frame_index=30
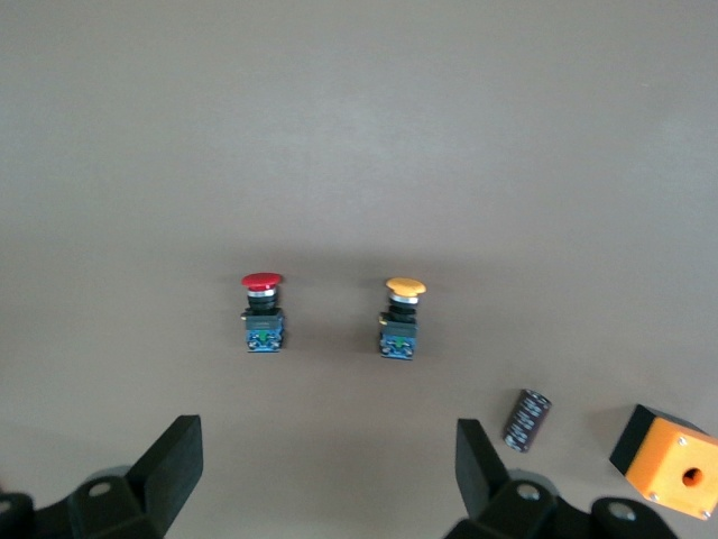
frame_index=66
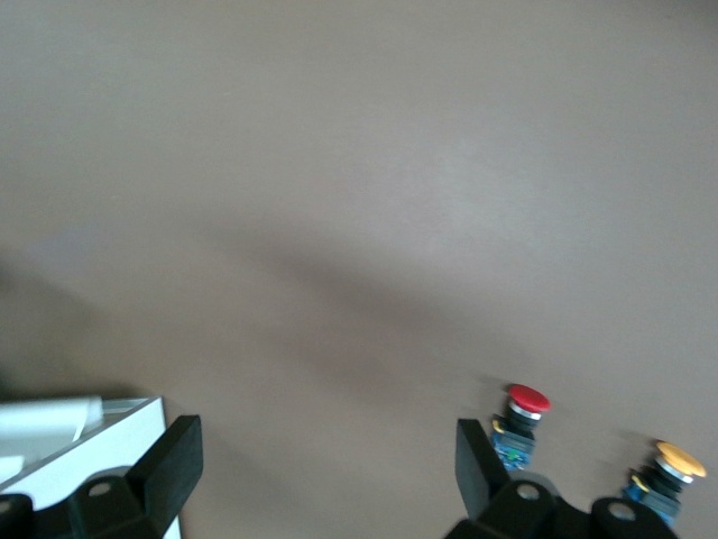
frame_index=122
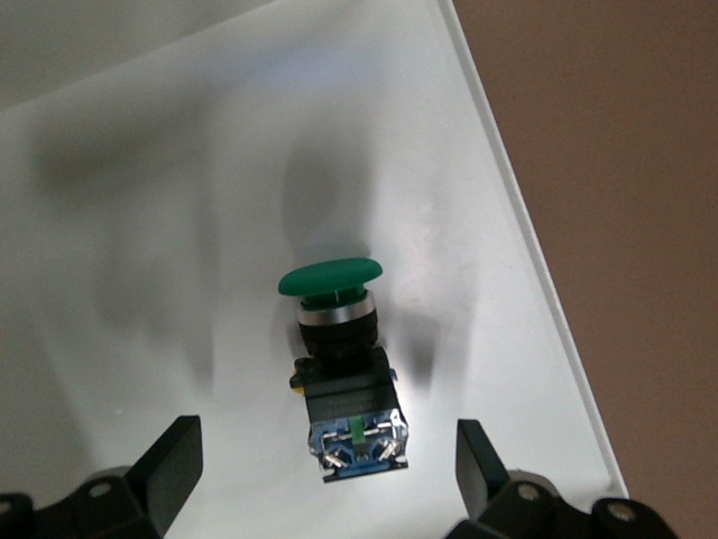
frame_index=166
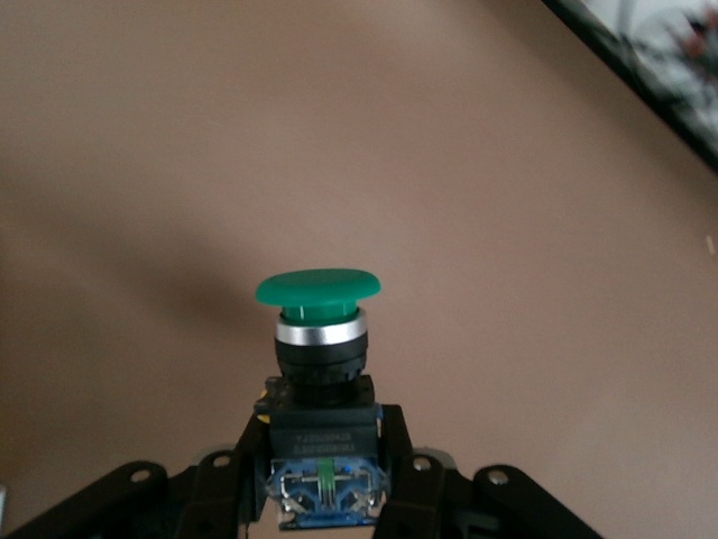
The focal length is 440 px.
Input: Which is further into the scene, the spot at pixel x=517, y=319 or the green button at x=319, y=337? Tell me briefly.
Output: Looks like the spot at pixel x=517, y=319.
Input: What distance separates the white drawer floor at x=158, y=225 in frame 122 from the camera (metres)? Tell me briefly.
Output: I'd say 0.179 metres.
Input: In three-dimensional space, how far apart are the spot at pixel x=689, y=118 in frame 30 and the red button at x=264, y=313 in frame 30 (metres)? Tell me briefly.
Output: That's roughly 0.467 metres.
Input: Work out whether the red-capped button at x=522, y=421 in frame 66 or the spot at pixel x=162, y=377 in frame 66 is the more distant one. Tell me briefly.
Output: It would be the spot at pixel x=162, y=377 in frame 66.
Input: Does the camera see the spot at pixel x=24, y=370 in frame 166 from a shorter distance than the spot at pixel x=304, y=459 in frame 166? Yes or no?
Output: No
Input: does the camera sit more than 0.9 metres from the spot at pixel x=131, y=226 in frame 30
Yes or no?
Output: No
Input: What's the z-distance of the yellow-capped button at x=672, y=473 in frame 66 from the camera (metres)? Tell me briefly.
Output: The yellow-capped button at x=672, y=473 in frame 66 sits about 0.394 metres away.
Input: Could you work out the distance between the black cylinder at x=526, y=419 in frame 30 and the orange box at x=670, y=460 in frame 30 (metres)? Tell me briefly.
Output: Looks like 0.137 metres.
